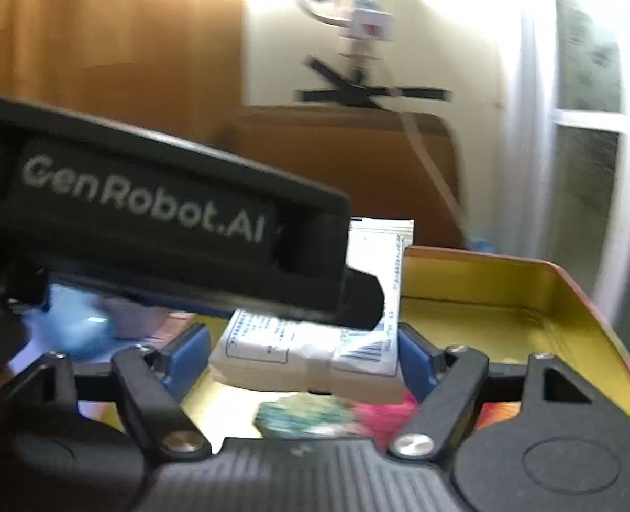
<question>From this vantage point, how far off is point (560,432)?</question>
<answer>Depth: 5.3 cm.</answer>
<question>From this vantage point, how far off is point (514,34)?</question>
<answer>Depth: 50.0 cm.</answer>
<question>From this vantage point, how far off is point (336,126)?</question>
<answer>Depth: 53.3 cm.</answer>
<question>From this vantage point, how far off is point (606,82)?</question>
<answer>Depth: 36.7 cm.</answer>
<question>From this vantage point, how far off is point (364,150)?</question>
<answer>Depth: 53.9 cm.</answer>
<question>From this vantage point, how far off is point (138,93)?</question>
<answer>Depth: 51.2 cm.</answer>
